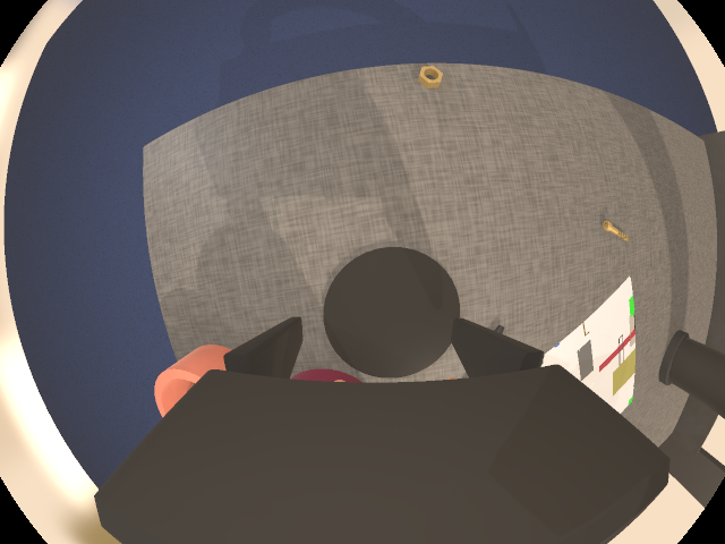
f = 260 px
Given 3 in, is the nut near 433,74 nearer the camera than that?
No
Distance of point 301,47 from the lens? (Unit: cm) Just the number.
67.9
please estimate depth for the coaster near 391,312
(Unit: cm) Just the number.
17.3
